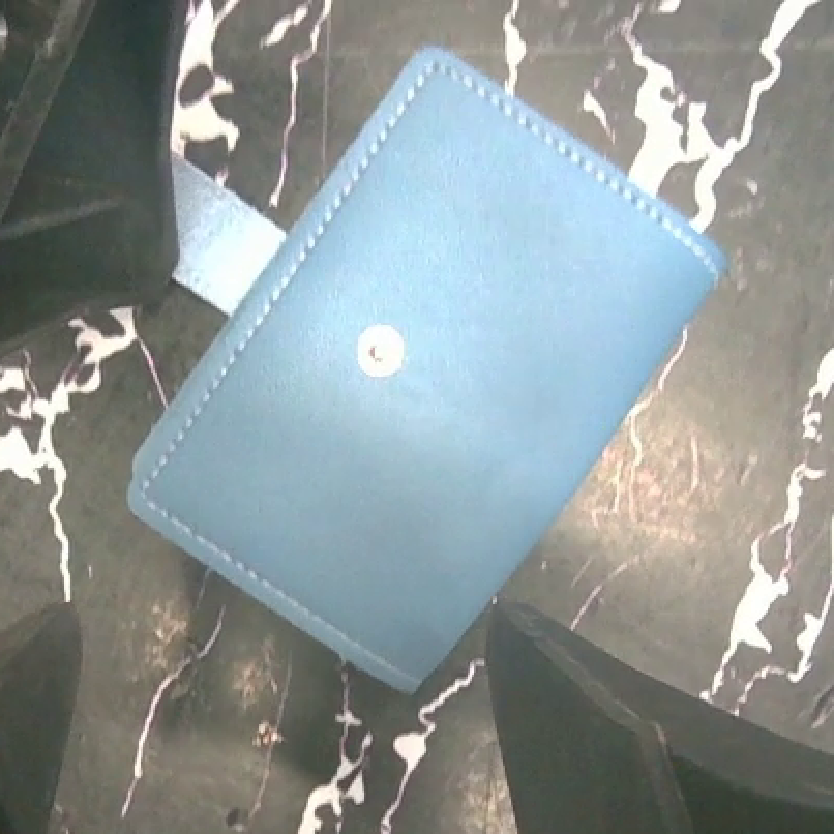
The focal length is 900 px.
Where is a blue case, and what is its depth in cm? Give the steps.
Pixel: (385, 429)
Edge pixels: (265, 603), (581, 145)
Size in the image = sqrt((581 - 265)^2 + (603 - 145)^2) = 556 px
True size ≈ 10.2 cm
Distance from the camera = focal length * true size / size in the image = 900 * 10.2 / 556 = 16.5 cm
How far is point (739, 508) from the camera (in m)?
0.190
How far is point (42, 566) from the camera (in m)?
0.205
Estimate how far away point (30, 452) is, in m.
0.204
